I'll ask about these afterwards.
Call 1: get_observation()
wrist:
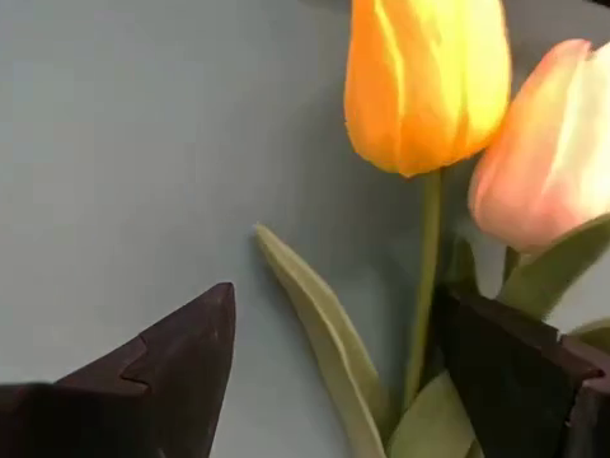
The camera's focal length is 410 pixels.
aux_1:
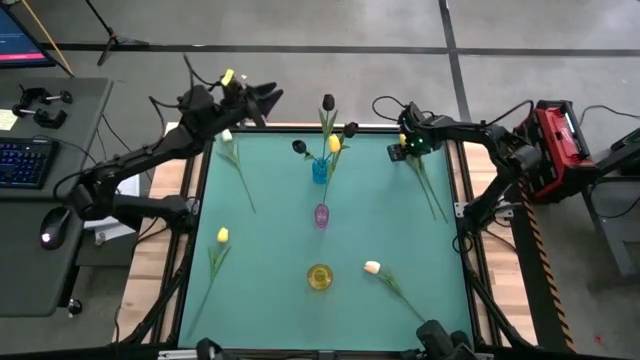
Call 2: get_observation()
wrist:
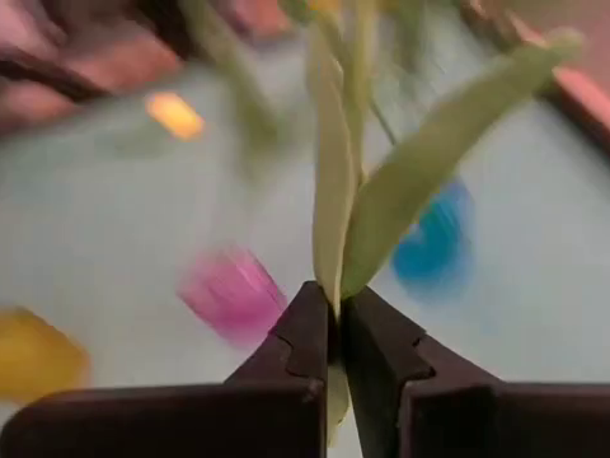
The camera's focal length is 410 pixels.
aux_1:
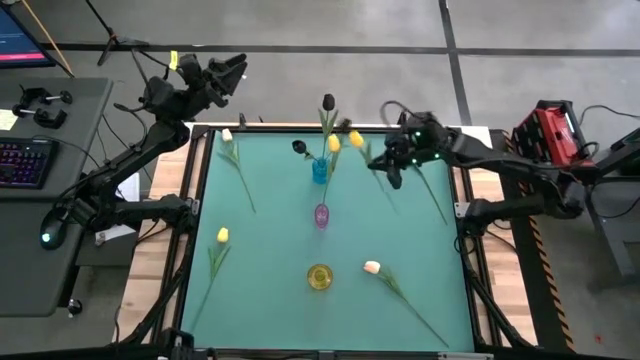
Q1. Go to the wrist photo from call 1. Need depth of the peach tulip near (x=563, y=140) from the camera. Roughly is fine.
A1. About 91 millimeters.

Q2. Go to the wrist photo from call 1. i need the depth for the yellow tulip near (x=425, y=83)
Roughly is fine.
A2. About 85 millimeters.

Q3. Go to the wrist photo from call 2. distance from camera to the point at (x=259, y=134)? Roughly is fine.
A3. About 495 millimeters.

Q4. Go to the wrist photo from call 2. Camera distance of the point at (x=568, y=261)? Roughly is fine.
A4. About 313 millimeters.

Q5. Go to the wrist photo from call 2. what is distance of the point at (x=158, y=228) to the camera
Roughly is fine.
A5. About 451 millimeters.

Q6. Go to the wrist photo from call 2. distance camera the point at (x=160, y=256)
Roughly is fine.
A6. About 428 millimeters.

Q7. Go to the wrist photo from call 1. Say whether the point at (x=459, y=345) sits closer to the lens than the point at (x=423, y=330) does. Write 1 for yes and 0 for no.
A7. 1

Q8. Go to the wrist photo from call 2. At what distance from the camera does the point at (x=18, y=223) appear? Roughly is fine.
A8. About 522 millimeters.

